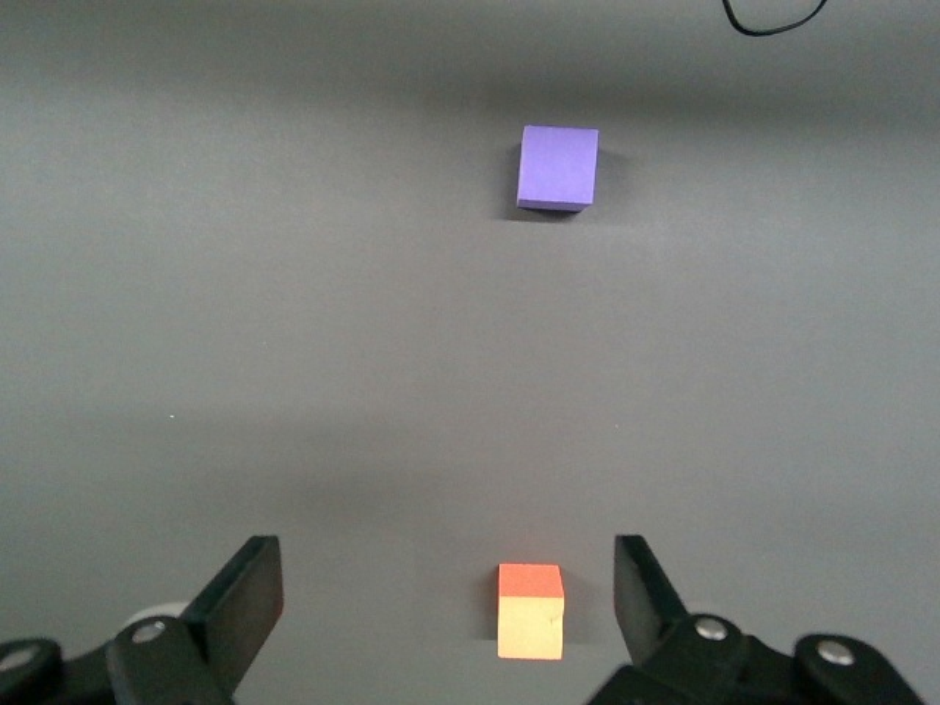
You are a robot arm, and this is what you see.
<question>How wide is the purple block at x=560, y=154, for grasping purposes?
A: 269 millimetres
B: 62 millimetres
C: 129 millimetres</question>
<answer>B</answer>
